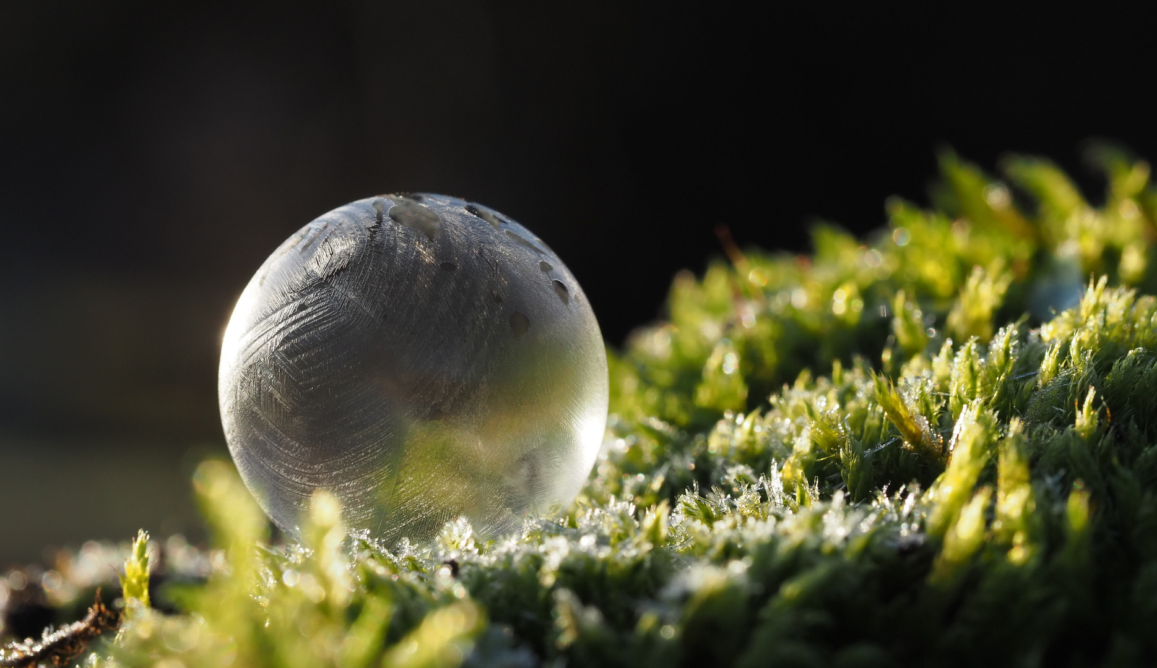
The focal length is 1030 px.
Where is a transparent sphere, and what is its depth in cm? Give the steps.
Position in the image: (413, 371)
Edge pixels: (222, 364), (604, 375)
Span in pixels = √((604 - 222)² + (375 - 364)²) = 382 px
True span ≈ 3.5 cm
Depth = focal length × true span / span in pixels = 1030 × 3.5 / 382 = 9.4 cm
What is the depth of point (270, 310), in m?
0.095
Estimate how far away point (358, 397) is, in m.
0.092
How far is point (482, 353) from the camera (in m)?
0.093
